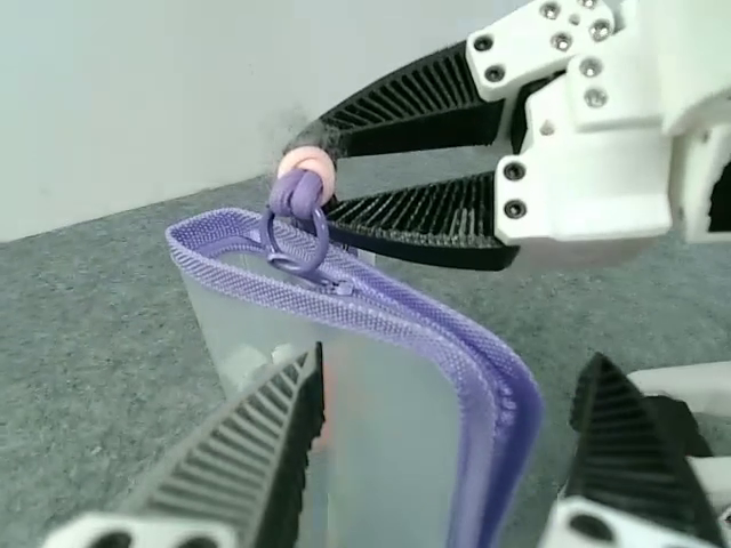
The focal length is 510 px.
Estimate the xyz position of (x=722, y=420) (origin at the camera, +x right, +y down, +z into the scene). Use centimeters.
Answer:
(27.3, 11.1, 39.1)

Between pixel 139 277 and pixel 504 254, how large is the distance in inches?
16.60

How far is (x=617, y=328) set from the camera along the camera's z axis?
0.471m

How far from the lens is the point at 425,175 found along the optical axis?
0.700 metres

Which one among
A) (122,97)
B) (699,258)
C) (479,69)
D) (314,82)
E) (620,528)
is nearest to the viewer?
(620,528)

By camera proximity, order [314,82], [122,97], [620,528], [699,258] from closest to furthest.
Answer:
[620,528] → [122,97] → [699,258] → [314,82]

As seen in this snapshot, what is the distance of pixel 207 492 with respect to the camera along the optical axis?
81mm

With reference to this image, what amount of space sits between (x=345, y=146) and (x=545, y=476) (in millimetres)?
287

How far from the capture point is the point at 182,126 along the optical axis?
0.570m

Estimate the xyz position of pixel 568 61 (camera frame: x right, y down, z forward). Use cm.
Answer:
(5.3, -5.5, 13.3)

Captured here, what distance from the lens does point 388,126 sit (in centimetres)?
15.2

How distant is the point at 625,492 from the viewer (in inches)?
3.22

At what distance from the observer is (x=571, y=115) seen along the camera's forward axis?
0.417ft

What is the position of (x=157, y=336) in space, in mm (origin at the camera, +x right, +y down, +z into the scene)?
(-168, 50, 422)

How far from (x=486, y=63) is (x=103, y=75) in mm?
473

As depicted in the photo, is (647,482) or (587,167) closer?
(647,482)

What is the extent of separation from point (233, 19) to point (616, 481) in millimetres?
584

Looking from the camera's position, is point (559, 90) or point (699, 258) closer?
point (559, 90)

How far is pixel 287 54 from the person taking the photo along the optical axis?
61.0 cm

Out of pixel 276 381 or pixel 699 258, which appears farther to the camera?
pixel 699 258

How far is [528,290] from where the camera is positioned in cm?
50.6

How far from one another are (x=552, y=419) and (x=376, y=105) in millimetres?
310
